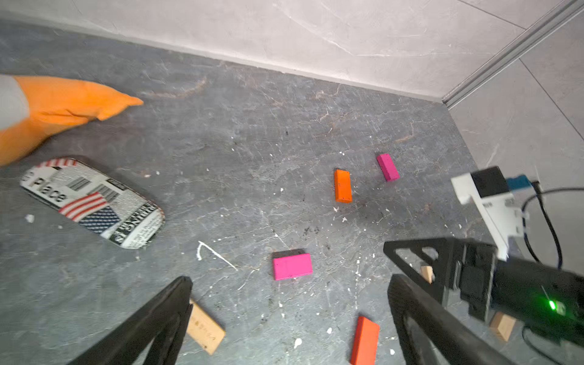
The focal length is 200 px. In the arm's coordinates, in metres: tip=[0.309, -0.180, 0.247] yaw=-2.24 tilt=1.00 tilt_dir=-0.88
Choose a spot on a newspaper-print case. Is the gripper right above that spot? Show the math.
Newspaper-print case: at (92, 202)
Spot straight below the gripper: (239, 291)
Gap right in the picture ≈ -0.194 m
Gap up in the picture ≈ 0.091 m
Picture right, in the arm's axes = (cos(yaw), sin(yaw)) = (cos(-2.24), sin(-2.24)) = (-0.620, -0.784)
Picture up, in the arm's axes = (-sin(yaw), cos(yaw)) = (0.784, -0.620)
Move = gap right × picture right + gap up × picture up = -0.194 × (-0.620, -0.784) + 0.091 × (0.784, -0.620) = (0.192, 0.096) m
Goal = tip + move = (0.309, -0.180) + (0.192, 0.096) = (0.501, -0.084) m
Distance to move = √(0.192² + 0.096²) = 0.215 m
Lined up (within 0.02 m)? 0.215 ≥ 0.02, so no
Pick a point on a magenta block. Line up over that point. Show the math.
Magenta block: at (292, 266)
Spot straight below the gripper: (239, 291)
Gap right in the picture ≈ 0.074 m
Gap up in the picture ≈ 0.032 m
Picture right, in the arm's axes = (cos(yaw), sin(yaw)) = (cos(-2.24), sin(-2.24)) = (-0.620, -0.784)
Picture up, in the arm's axes = (-sin(yaw), cos(yaw)) = (0.784, -0.620)
Move = gap right × picture right + gap up × picture up = 0.074 × (-0.620, -0.784) + 0.032 × (0.784, -0.620) = (-0.021, -0.078) m
Goal = tip + move = (0.309, -0.180) + (-0.021, -0.078) = (0.288, -0.258) m
Distance to move = √((-0.021)² + (-0.078)²) = 0.081 m
Lined up before moving (within 0.02 m)? 0.081 ≥ 0.02, so no
